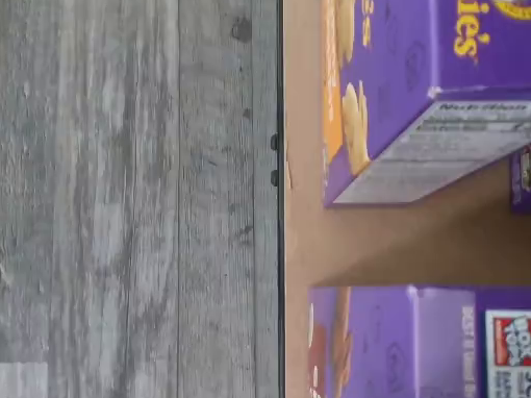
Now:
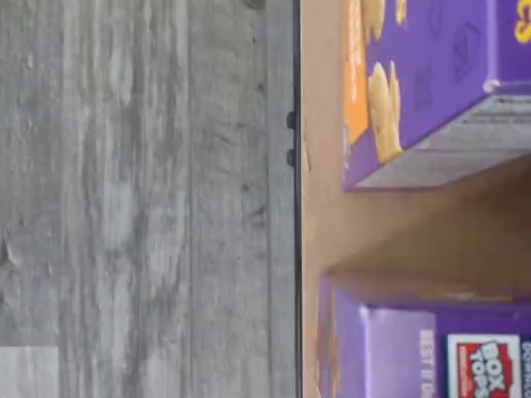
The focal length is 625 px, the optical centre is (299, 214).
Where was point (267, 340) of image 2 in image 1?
[252, 356]
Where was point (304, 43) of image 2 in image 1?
[286, 70]
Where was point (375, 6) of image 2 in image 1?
[346, 33]
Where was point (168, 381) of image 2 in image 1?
[155, 397]
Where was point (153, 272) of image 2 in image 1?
[142, 289]
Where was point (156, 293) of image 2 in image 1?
[144, 310]
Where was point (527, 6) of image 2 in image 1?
[464, 25]
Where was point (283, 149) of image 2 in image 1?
[268, 170]
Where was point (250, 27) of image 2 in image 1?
[237, 57]
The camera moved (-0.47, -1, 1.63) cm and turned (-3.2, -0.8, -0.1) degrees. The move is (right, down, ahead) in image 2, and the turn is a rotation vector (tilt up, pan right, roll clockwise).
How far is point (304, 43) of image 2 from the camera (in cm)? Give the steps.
Match in image 1: (286, 70)
Lens distortion: small
Without the rotation = (286, 70) rotated by (3.2, 0.8, 0.1) degrees = (295, 33)
Shift in y = 33 - 43 = -10 px
Pixels from centre = 33 - 214 = -181 px
Depth = (focal length × move down - pixels from centre × move ahead) / shift = (625 × (-1) - (-181) × 1.63) / (-10) = (-625 - (-295.03)) / (-10) = -329.97 / (-10) = 33.0 cm
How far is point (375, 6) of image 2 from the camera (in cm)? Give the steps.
Match in image 1: (346, 33)
Lens distortion: small
Without the rotation = (346, 33) rotated by (3.2, 0.8, 0.1) degrees = (356, -6)
Shift in x = 356 - 375 = -19 px
Pixels from centre = 356 - 299 = 57 px
Depth = (focal length × move right - pixels from centre × move ahead) / shift = (625 × (-0.47) - 57 × 1.63) / (-19) = (-293.75 - 92.91) / (-19) = -386.66 / (-19) = 20.4 cm
